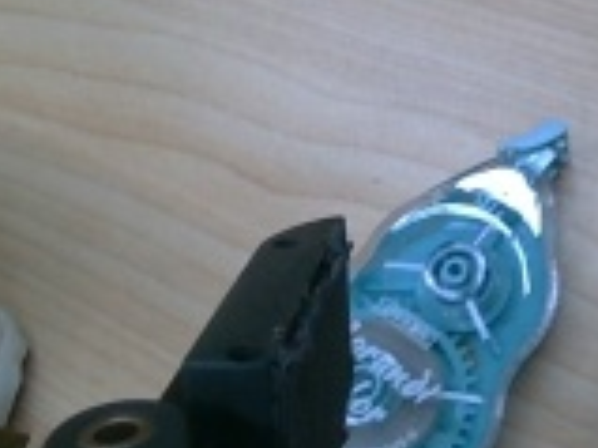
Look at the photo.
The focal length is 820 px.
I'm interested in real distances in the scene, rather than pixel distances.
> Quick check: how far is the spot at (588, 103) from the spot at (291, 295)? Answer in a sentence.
The spot at (588, 103) and the spot at (291, 295) are 5 inches apart.
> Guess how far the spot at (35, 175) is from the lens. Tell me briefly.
The depth of the spot at (35, 175) is 9 inches.
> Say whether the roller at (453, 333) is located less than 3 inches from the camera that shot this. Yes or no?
No
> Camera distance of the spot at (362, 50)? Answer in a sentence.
Relative to the camera, the spot at (362, 50) sits at a depth of 8 inches.
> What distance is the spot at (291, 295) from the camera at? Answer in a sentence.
The spot at (291, 295) appears at a camera distance of 3 inches.
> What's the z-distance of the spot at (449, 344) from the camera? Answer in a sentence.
The camera sees the spot at (449, 344) at a depth of 6 inches.
